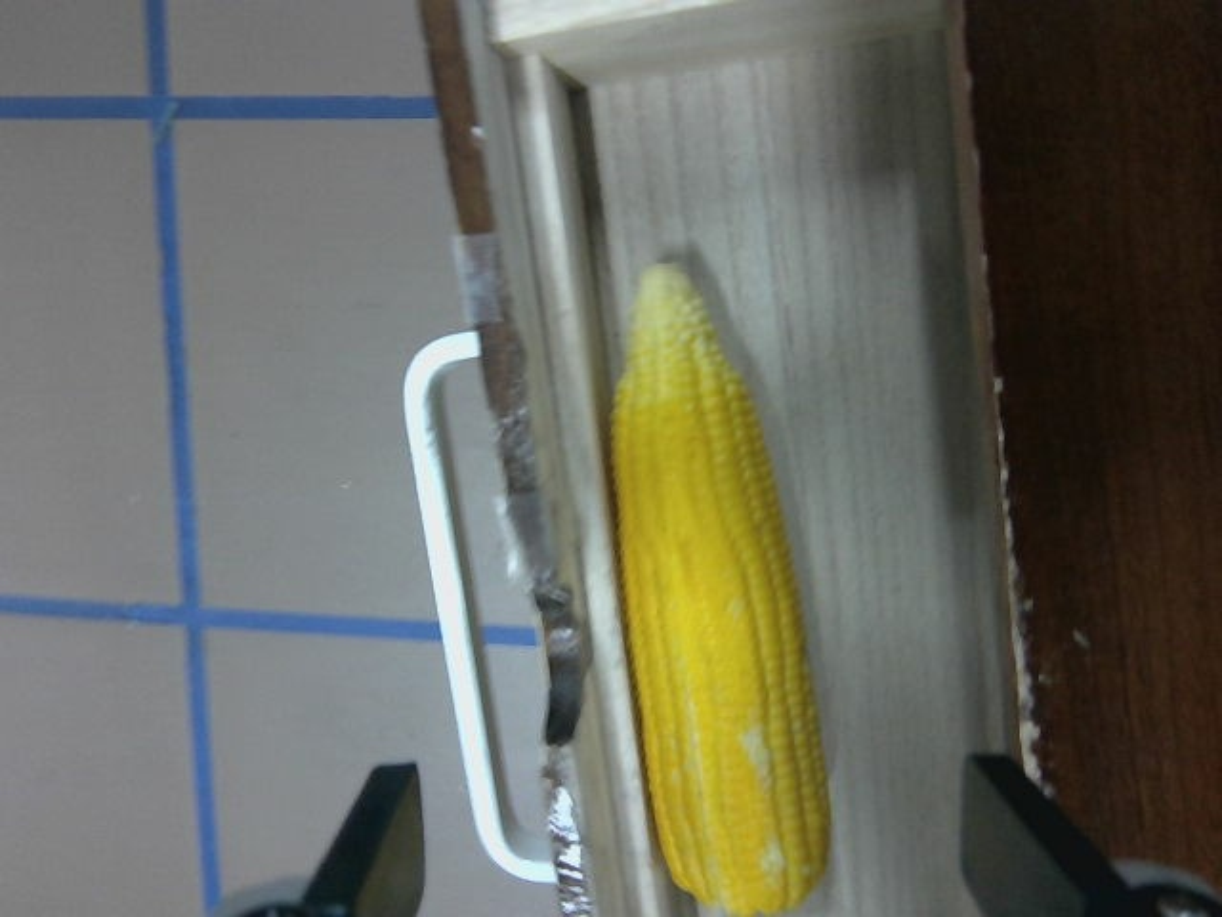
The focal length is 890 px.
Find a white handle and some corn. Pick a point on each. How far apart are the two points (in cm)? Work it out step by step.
White handle: at (478, 740), depth ≈ 26.8 cm
Corn: at (728, 711), depth ≈ 23.5 cm
Gap in the image plane ≈ 7.4 cm
Depth gap = 26.8 - 23.5 = 3.3 cm
Straight-line distance = √(gap in the image plane² + depth gap²) = √(7.4² + 3.3²) = 8.1 cm
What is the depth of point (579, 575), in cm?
23.8
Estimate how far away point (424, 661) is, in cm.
42.5
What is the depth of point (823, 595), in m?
0.28
